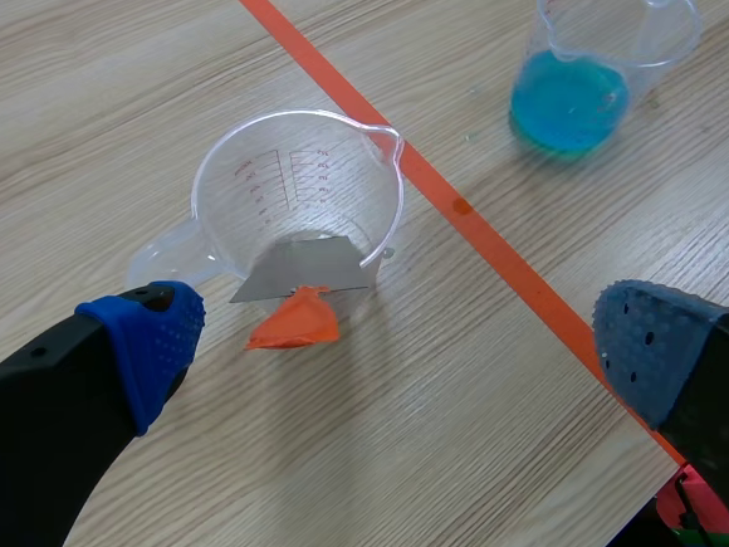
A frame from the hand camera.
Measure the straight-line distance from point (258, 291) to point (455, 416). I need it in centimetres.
13.0 centimetres
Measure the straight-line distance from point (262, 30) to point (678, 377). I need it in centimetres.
39.2 centimetres
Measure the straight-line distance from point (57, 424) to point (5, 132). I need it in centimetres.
34.8 centimetres
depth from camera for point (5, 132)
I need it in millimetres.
333 millimetres
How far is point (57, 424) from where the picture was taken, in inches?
2.9 inches
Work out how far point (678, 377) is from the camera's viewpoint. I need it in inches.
3.3 inches
